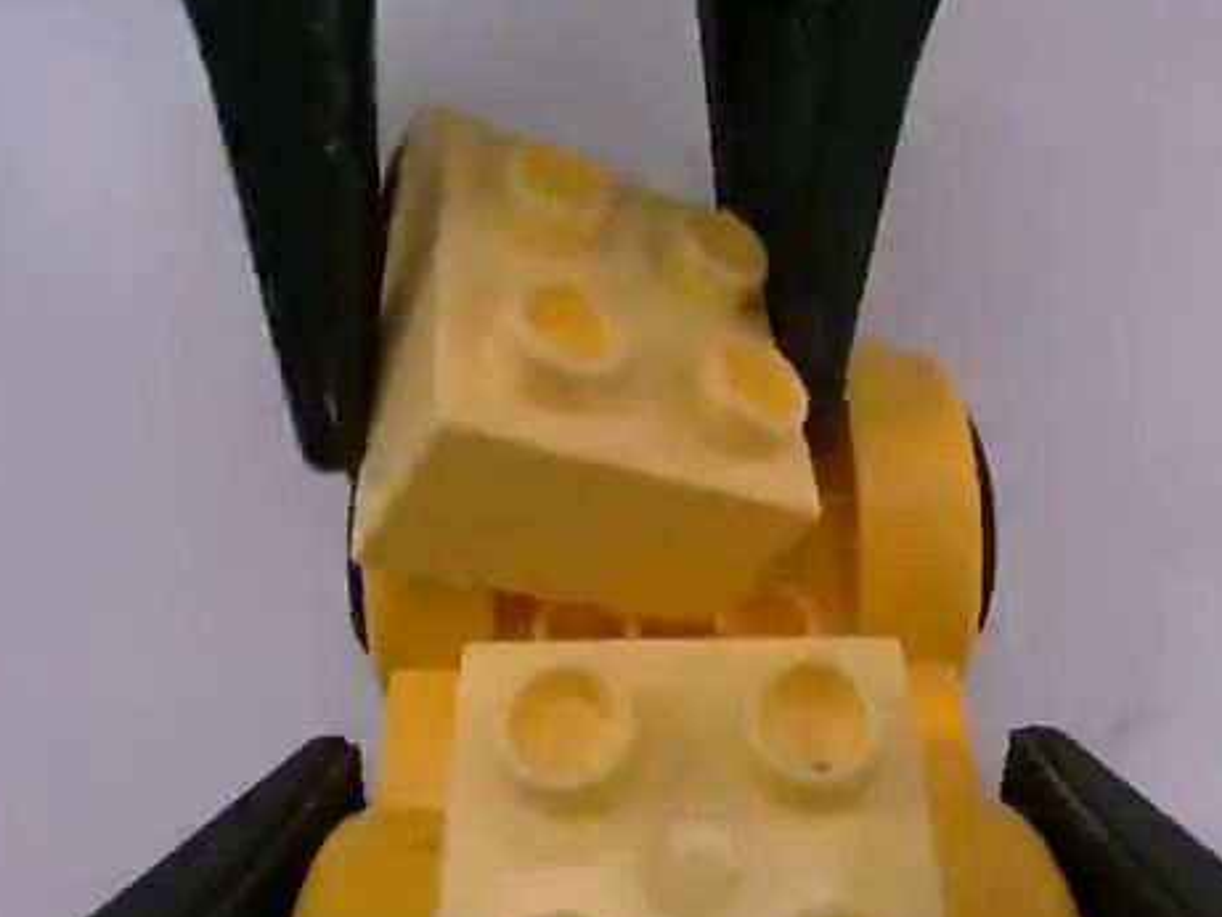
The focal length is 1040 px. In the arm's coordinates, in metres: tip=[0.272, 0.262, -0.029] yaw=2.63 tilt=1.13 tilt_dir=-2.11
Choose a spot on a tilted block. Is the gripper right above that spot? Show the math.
Tilted block: pixel (573, 361)
Going straight down, the gripper lands at: (694, 793)
Error right in the image ~ -0.011 m
Error up in the image ~ 0.019 m
Image right, in the arm's axes = (cos(yaw), sin(yaw)) = (cos(2.63), sin(2.63)) = (-0.872, 0.490)
Image up, in the arm's axes = (-sin(yaw), cos(yaw)) = (-0.490, -0.872)
Move = error right * image right + error up * image up = -0.011 * (-0.872, 0.490) + 0.019 * (-0.490, -0.872) = (0.000, -0.022) m
Goal = tip + move = (0.272, 0.262) + (0.000, -0.022) = (0.272, 0.240) m
Distance to move = sqrt(0.000**2 + (-0.022)**2) = 0.022 m
Lined up (within 0.02 m)? 0.022 >= 0.02, so no
